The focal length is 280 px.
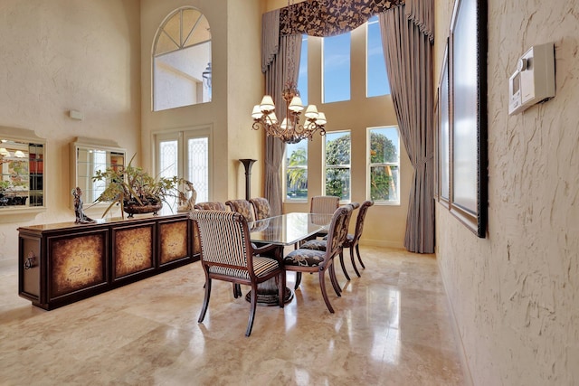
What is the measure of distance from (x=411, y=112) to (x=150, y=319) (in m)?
4.81

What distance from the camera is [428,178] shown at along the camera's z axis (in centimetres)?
475

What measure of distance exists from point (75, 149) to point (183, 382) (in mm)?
4845

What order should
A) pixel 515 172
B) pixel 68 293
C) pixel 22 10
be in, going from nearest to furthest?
pixel 515 172, pixel 68 293, pixel 22 10

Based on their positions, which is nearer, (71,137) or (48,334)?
(48,334)

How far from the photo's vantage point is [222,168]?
5.39 metres

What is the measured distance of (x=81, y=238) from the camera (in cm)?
286

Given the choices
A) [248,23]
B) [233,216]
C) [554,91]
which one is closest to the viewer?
[554,91]

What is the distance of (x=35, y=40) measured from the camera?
174 inches

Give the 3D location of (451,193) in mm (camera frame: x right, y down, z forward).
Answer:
(1204, 0, 2090)

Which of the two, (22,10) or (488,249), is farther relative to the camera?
(22,10)

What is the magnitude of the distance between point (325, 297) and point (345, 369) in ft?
2.70

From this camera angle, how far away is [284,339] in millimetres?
2152

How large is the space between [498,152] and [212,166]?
5.03m

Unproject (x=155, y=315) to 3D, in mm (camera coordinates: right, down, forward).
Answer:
(-1218, 1115, 2555)

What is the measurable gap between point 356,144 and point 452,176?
361cm

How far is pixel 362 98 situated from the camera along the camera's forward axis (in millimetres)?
5477

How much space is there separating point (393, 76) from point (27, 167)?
6.13 metres

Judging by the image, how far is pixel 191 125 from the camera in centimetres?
577

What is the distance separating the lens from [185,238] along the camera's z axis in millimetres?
4133

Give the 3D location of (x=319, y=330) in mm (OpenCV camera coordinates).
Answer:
(245, 1113, 2281)

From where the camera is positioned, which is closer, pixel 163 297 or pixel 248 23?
pixel 163 297

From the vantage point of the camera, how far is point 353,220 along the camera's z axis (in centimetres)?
559
